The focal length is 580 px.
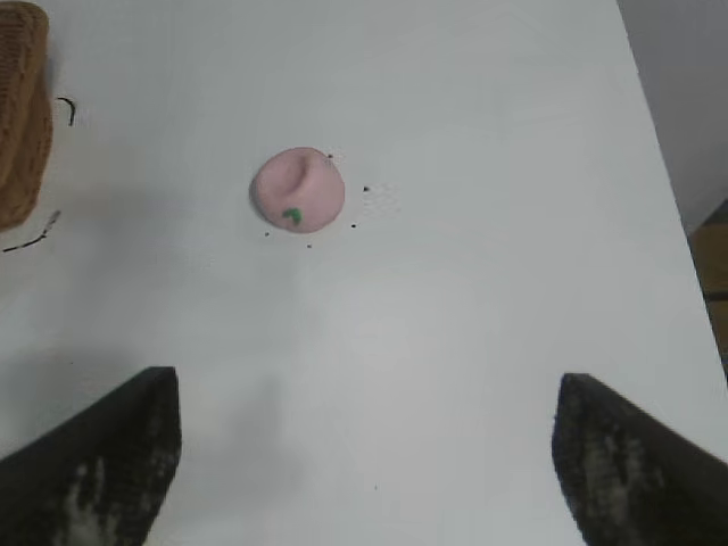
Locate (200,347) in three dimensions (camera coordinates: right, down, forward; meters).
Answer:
(-0.116, 0.060, 0.405)

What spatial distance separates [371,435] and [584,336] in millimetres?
161

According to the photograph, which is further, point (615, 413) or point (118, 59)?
point (118, 59)

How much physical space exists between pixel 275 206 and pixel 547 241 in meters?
0.202

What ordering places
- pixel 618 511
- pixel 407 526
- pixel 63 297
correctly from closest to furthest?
pixel 618 511
pixel 407 526
pixel 63 297

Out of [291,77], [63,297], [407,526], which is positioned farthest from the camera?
[291,77]

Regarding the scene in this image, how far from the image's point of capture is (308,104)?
0.498m

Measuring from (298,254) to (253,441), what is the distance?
0.136m

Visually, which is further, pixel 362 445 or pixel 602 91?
pixel 602 91

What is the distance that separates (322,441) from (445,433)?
79 millimetres

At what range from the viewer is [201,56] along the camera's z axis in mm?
526

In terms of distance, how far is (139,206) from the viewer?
45.7 cm

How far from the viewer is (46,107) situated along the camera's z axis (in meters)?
0.478

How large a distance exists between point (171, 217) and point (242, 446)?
18.4 cm

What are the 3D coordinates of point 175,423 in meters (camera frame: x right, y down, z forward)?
(-0.039, 0.033, 0.120)

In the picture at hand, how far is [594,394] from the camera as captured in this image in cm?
10.7

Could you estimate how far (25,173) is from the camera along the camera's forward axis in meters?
0.446

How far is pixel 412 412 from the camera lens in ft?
1.257

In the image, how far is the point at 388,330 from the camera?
40.8 centimetres

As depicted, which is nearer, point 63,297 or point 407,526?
point 407,526

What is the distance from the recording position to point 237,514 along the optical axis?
0.359 m

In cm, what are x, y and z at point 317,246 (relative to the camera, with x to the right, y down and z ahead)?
(-3.7, -1.1, 43.7)

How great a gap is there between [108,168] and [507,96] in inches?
13.19
